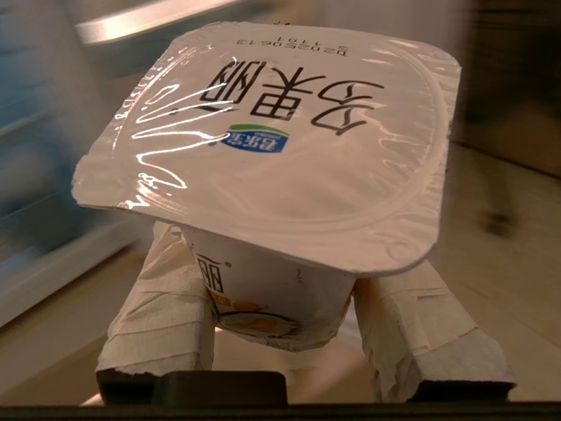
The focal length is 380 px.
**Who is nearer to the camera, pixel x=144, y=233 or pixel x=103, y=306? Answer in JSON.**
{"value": "pixel x=103, y=306"}

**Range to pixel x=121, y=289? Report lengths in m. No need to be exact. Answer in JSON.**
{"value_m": 0.48}

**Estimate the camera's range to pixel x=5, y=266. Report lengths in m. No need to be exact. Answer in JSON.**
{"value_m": 0.46}

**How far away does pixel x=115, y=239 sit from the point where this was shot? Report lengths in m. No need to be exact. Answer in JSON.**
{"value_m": 0.52}

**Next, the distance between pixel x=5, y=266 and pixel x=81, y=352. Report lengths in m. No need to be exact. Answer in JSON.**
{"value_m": 0.16}

